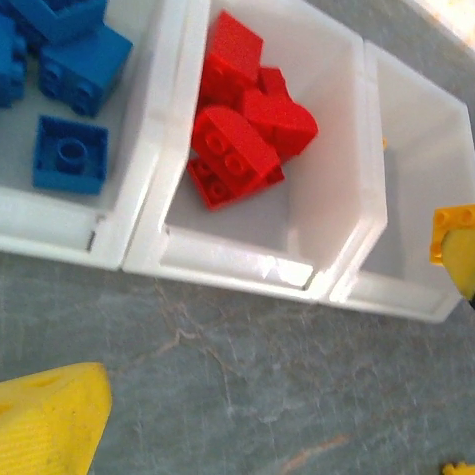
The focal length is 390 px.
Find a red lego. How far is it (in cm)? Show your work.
Location: (226, 142)
Edge pixels: (199, 114), (262, 180)
Size in the image = √((262 − 199)² + (180 − 114)²) = 91 px
Actual size ≈ 4.9 cm
Distance from the camera = focal length × actual size / size in the image = 390 × 4.9 / 91 = 21.0 cm
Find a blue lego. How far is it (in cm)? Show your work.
Location: (71, 150)
Edge pixels: (66, 190), (76, 123)
Size in the image = √((76 − 66)² + (190 − 123)²) = 68 px
Actual size ≈ 3.6 cm
Distance from the camera = focal length × actual size / size in the image = 390 × 3.6 / 68 = 20.6 cm
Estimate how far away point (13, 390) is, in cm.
7.7
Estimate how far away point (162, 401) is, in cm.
20.9
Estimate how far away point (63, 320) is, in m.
0.195
